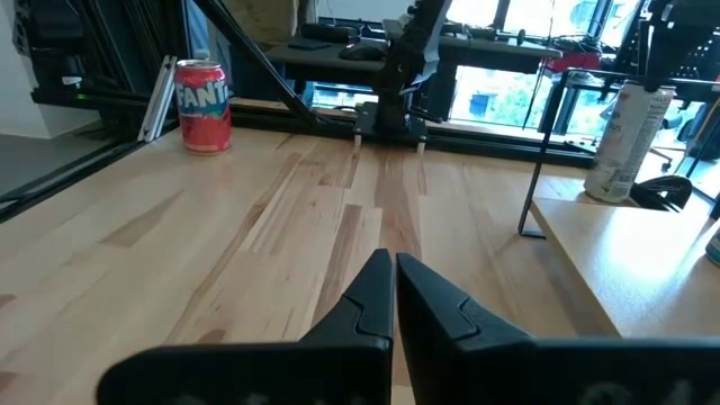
So how far away from us is the red Fanta can in this picture?
(A) 1452mm (B) 837mm (C) 482mm
=> (C)
What is the length of the red Fanta can at its widest or tallest, whichever is longer?
(A) 123mm (B) 80mm
=> (A)
